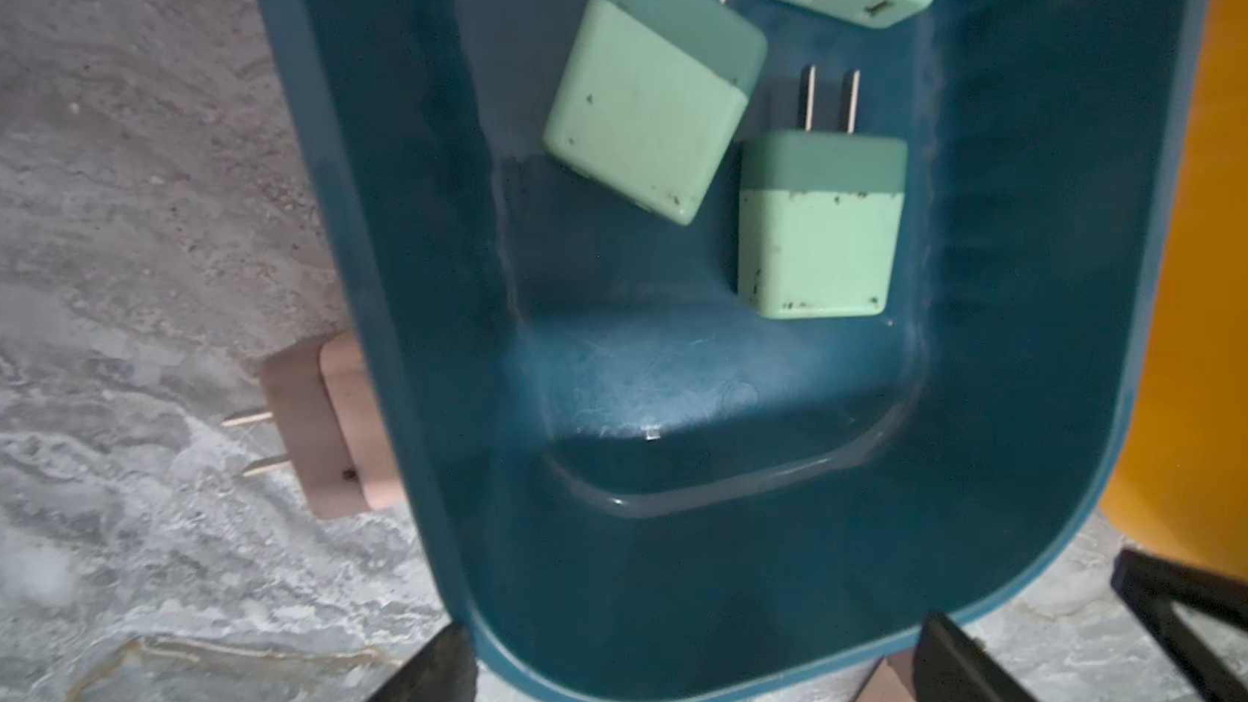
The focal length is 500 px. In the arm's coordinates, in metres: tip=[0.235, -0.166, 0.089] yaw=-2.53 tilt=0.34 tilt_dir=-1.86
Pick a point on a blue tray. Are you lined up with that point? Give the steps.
Blue tray: at (1035, 438)
Where the gripper would land: (637, 461)
Gap right in the picture ≈ 0.107 m
Gap up in the picture ≈ 0.014 m
Picture right, in the arm's axes = (cos(yaw), sin(yaw)) = (cos(-2.53), sin(-2.53)) = (-0.819, -0.574)
Picture up, in the arm's axes = (-sin(yaw), cos(yaw)) = (0.574, -0.819)
Move = gap right × picture right + gap up × picture up = 0.107 × (-0.819, -0.574) + 0.014 × (0.574, -0.819) = (-0.080, -0.073) m
New position = tip + move = (0.235, -0.166) + (-0.080, -0.073) = (0.155, -0.239) m
Distance to move = √((-0.080)² + (-0.073)²) = 0.108 m
Lined up (within 0.02 m)? 0.108 ≥ 0.02, so no
